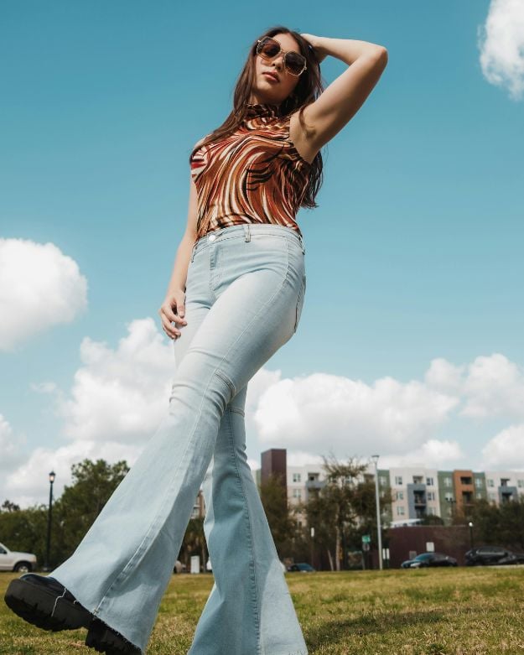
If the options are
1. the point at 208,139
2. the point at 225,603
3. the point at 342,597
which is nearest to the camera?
the point at 225,603

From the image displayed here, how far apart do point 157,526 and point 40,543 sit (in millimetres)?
75339

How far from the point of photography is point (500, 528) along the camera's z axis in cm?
6112

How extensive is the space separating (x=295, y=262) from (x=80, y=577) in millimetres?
1281

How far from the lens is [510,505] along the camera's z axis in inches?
2445

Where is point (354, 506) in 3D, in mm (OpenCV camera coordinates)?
(6918, 13458, 48031)

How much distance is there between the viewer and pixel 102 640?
165cm

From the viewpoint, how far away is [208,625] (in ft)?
7.39

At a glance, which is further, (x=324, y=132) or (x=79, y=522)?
(x=79, y=522)

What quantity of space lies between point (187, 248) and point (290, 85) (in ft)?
2.81

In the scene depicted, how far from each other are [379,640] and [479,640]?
1.65 feet

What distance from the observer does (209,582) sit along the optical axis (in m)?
16.4

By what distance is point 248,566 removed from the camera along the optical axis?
2.33 m

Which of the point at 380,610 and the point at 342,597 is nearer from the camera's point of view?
the point at 380,610

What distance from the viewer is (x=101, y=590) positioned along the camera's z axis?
1.66 m

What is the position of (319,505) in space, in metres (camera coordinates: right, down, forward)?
(4.31, 13.44, 48.44)

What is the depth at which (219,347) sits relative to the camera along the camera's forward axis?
6.81 ft

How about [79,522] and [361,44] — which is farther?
[79,522]

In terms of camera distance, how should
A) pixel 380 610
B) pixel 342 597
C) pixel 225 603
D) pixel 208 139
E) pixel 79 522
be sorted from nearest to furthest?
1. pixel 225 603
2. pixel 208 139
3. pixel 380 610
4. pixel 342 597
5. pixel 79 522

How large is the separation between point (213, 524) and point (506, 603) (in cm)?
370

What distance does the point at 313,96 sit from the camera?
2.93 m

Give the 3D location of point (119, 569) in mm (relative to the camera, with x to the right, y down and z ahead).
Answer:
(-378, 643, 1698)

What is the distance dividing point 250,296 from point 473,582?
8512 millimetres
